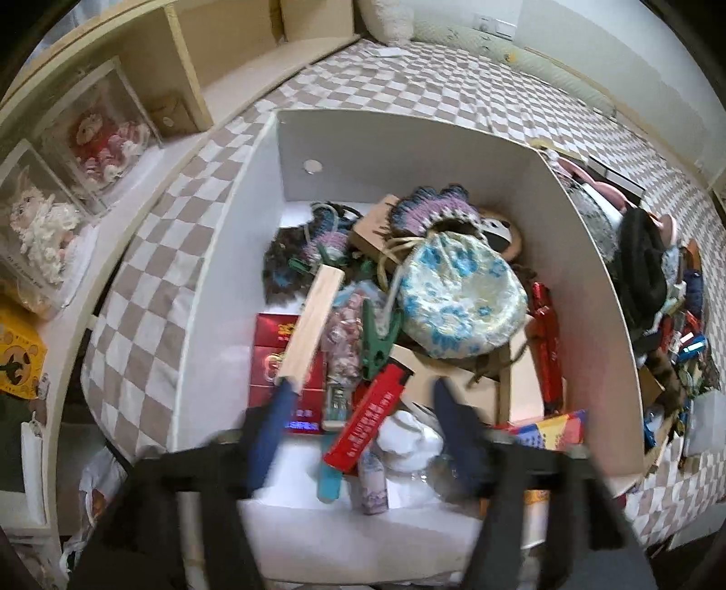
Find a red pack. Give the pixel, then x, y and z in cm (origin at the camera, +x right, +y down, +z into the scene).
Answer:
(368,418), at (0.5, 6.4, 15.9)

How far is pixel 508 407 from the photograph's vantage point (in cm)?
16.4

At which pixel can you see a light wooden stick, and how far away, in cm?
(311, 327), 19.0 cm

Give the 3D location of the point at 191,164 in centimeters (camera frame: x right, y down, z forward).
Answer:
(-25.1, -21.7, 31.8)

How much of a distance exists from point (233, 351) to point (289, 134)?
0.194 meters

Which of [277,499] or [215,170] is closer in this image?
[277,499]

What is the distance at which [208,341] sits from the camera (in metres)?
0.119

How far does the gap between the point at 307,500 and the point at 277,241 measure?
20.6 cm

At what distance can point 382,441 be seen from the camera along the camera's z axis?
16.1 cm

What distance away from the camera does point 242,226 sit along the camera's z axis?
0.517ft

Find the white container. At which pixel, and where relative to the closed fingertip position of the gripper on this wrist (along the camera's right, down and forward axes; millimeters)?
[586,272], offset (181, -65, 37)

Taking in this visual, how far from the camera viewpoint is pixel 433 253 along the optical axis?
0.196m

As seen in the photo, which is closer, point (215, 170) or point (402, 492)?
point (402, 492)

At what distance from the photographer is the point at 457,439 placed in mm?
78

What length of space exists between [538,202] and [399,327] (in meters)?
0.196

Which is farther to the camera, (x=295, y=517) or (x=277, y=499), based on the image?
(x=277, y=499)

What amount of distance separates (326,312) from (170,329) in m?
0.161

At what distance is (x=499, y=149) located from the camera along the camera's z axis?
0.216m

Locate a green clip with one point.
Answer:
(377, 345)

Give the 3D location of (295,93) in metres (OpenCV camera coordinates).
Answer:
(-0.125, -0.418, 0.405)

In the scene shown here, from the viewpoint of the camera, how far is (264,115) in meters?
0.371

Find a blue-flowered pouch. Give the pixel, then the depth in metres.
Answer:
[458,300], 0.182 metres
